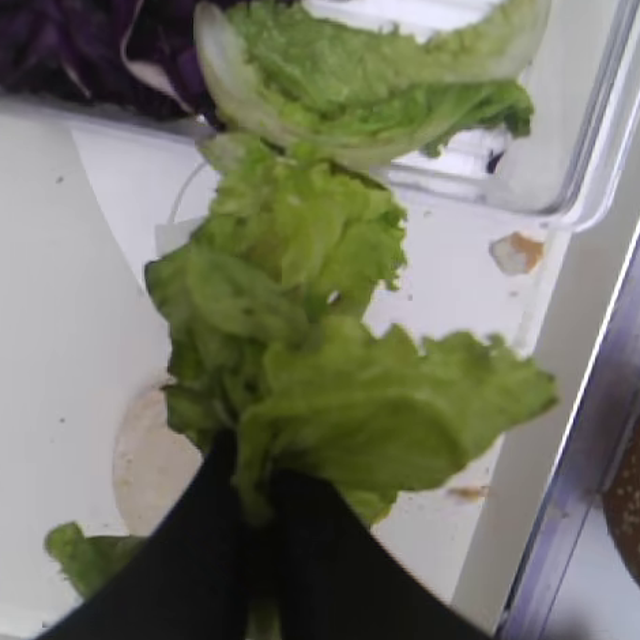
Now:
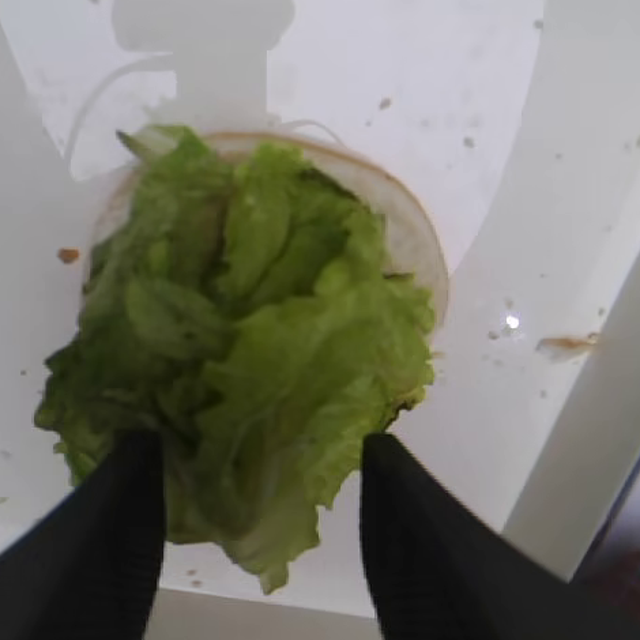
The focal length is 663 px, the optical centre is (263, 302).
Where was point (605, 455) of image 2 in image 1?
[497, 576]
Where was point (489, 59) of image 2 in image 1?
[384, 315]
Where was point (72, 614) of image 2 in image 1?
on the gripper
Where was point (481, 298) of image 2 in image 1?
hidden
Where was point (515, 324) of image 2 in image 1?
hidden
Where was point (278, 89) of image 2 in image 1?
hidden
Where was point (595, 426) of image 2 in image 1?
[491, 554]
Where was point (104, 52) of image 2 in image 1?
[147, 320]
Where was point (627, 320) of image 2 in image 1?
[504, 478]
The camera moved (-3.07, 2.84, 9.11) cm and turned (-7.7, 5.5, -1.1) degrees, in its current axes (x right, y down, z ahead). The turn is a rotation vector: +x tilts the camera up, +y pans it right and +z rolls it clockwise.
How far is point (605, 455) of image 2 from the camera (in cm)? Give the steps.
Match in image 1: (497, 576)
Lens distortion: small
Corrected for the turn = (497, 576) rotated by (7.7, -5.5, 1.1) degrees = (415, 474)
Shift in x = 415 - 605 = -190 px
Pixels from centre = 415 - 263 = 152 px
Depth = (focal length * move right - pixels from centre * move ahead) / shift = (663 * (-3.07) - 152 * 9.11) / (-190) = (-2035.41 - 1384.72) / (-190) = -3420.13 / (-190) = 18.0 cm
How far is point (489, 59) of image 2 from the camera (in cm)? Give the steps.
Match in image 1: (384, 315)
Lens distortion: small
Corrected for the turn = (384, 315) rotated by (7.7, -5.5, 1.1) degrees = (320, 228)
Shift in x = 320 - 489 = -169 px
Pixels from centre = 320 - 263 = 57 px
Depth = (focal length * move right - pixels from centre * move ahead) / shift = (663 * (-3.07) - 57 * 9.11) / (-169) = (-2035.41 - 519.27) / (-169) = -2554.68 / (-169) = 15.1 cm
